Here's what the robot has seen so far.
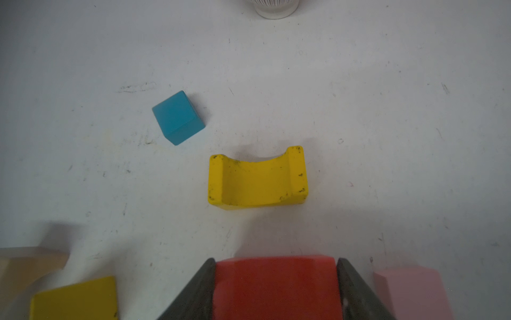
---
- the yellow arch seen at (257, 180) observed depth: 116 millimetres
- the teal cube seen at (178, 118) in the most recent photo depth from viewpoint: 138 millimetres
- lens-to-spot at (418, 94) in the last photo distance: 143 millimetres
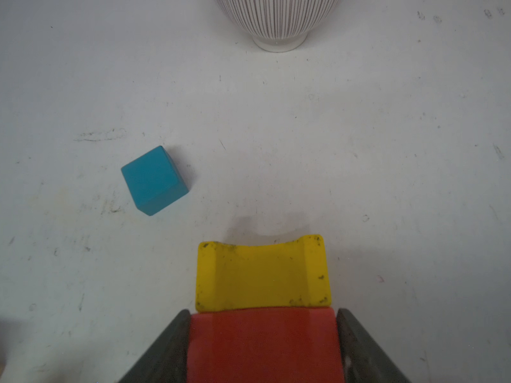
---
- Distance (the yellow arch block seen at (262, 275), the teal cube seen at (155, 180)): 84 millimetres
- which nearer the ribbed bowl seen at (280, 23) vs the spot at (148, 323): the spot at (148, 323)
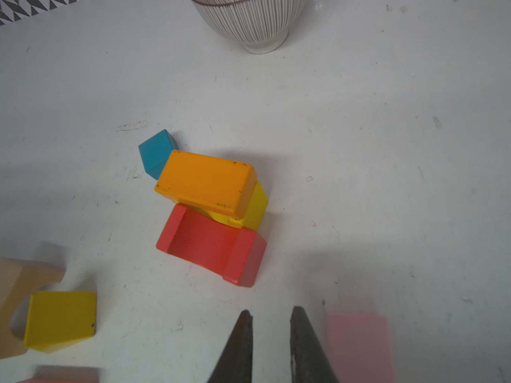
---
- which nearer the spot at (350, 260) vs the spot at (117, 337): the spot at (350, 260)
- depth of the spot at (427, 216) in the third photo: 125 millimetres
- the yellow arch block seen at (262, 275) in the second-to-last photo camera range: 97 millimetres
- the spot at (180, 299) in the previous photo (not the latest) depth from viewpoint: 118 millimetres
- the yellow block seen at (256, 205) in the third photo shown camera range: 142 millimetres
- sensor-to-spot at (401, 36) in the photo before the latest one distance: 177 millimetres
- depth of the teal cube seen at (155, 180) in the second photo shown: 131 millimetres
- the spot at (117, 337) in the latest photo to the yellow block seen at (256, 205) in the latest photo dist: 130 millimetres
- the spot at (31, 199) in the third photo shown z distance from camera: 229 millimetres
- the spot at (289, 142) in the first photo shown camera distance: 139 millimetres
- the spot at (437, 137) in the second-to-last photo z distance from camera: 139 millimetres
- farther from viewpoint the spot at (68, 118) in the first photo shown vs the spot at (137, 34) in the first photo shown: the spot at (137, 34) in the first photo shown
